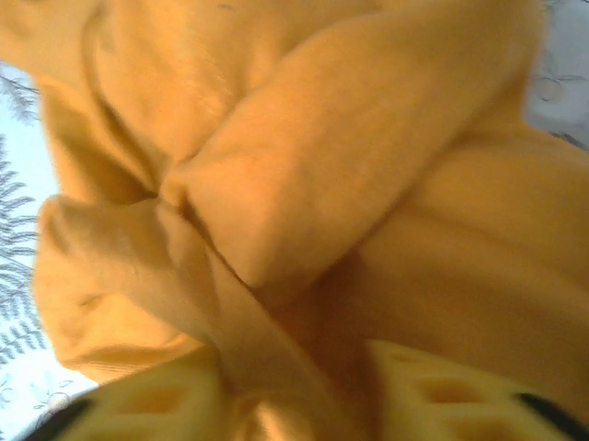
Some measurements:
### What's the depth of the surface at [454, 237] in this frame?
11 cm.

### How far is the surface at [296, 368] from me, looking through this camera?
8 cm.

### So is the surface at [6, 269] further from the camera than 30 cm, would you say?
No.

